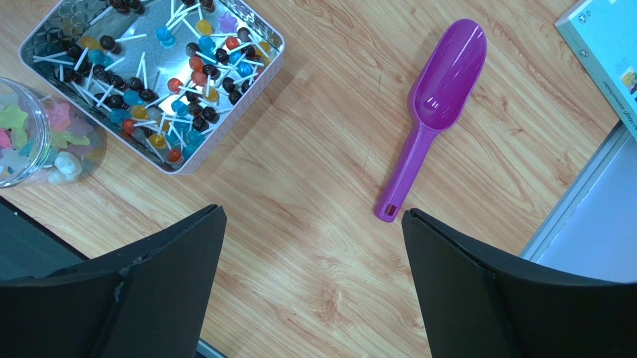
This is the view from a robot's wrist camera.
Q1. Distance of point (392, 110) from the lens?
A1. about 376 mm

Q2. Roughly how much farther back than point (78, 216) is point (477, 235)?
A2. about 69 mm

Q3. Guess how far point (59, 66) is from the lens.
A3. about 301 mm

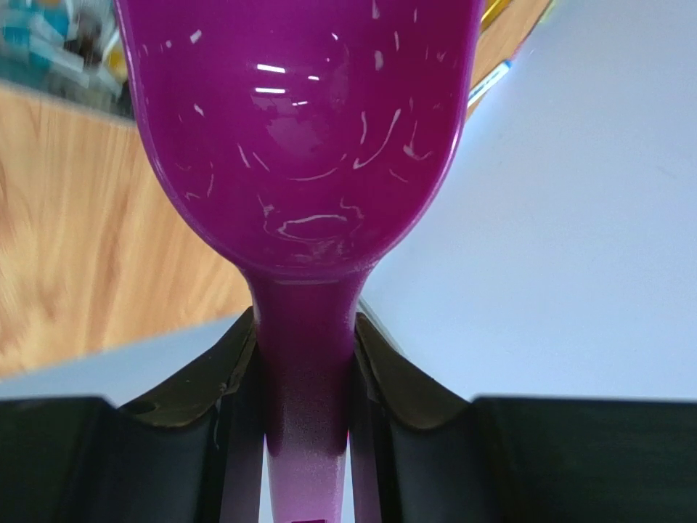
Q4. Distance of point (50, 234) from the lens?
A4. about 377 mm

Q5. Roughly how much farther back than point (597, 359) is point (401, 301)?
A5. about 196 mm

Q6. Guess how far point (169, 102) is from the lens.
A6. about 86 mm

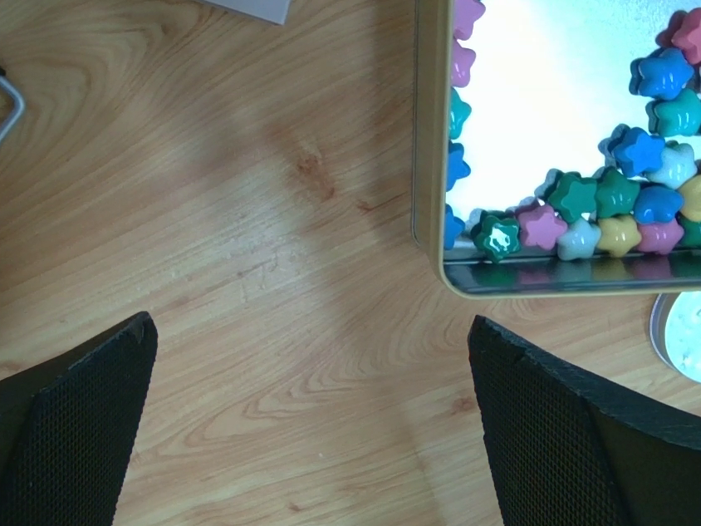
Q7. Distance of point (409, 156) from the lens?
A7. about 280 mm

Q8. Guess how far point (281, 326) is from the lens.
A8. about 309 mm

